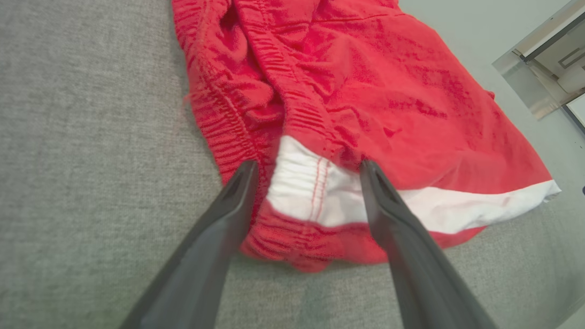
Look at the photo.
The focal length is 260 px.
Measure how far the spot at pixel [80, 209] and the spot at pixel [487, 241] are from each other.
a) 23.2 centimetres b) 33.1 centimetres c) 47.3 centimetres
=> a) 23.2 centimetres
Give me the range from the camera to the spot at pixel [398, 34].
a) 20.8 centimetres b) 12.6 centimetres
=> a) 20.8 centimetres
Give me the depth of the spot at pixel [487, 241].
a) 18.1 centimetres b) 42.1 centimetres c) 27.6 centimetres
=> a) 18.1 centimetres
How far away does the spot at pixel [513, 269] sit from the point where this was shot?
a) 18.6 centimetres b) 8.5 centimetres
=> a) 18.6 centimetres
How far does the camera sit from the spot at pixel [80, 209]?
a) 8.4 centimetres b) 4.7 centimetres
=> a) 8.4 centimetres
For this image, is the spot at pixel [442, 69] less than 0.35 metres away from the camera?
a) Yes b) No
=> a) Yes
